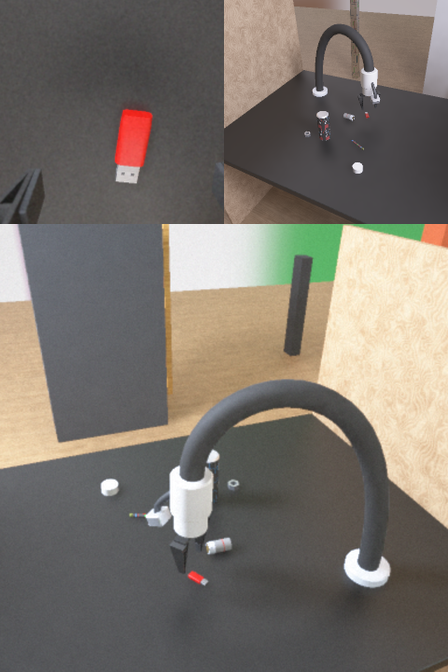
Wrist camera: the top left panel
A straight line from point <162, 46> to the USB stick @ <132, 145> would be 52 millimeters long.
From the lens, point <193, 156> is about 154 millimeters away.
Seen from the camera, of the USB stick @ <132, 145> and point <59, 196> the further one is point <59, 196>.
The picture puts point <89, 125> at a depth of 146 millimeters.
